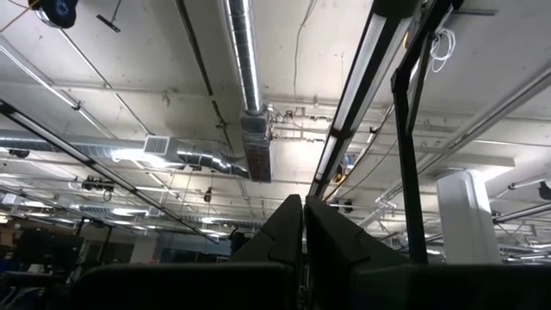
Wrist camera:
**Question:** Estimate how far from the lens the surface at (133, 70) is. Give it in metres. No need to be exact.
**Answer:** 2.55 m

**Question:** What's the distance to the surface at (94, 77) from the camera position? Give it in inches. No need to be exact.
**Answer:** 105 in

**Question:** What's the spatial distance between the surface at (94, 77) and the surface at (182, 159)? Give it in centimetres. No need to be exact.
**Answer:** 135 cm

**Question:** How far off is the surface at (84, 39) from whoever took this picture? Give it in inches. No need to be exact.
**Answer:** 90 in

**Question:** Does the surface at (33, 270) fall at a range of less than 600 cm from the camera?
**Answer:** Yep

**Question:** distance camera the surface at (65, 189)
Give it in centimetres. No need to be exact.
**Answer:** 490 cm

